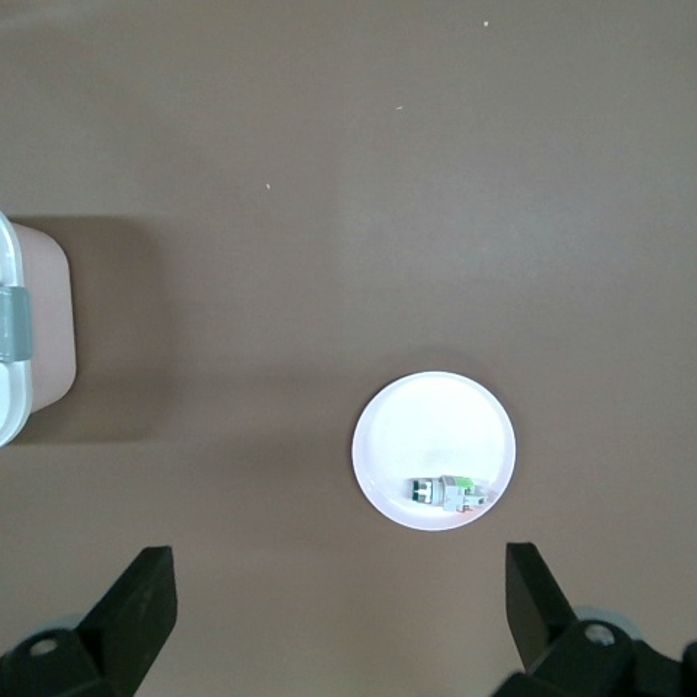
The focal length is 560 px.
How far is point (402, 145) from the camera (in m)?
0.612
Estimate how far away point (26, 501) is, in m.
0.656
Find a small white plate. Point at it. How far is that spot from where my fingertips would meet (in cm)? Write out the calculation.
Where the fingertips would meet: at (341, 555), depth ≈ 16.4 cm
Small white plate: at (434, 424), depth ≈ 64.1 cm
Forward = object depth - fingertip depth = 64.1 - 16.4 = 47.7 cm
Right of the fingertips ≈ 7.5 cm
Down from the fingertips ≈ 2.4 cm
Total distance = √(forward² + right² + down²) = √(47.7² + 7.5² + 2.4²) = 48.3 cm
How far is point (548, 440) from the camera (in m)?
0.648
